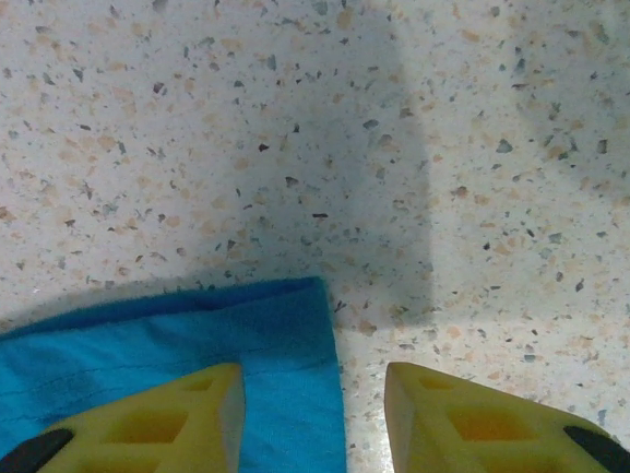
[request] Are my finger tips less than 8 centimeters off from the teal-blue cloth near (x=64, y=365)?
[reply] Yes
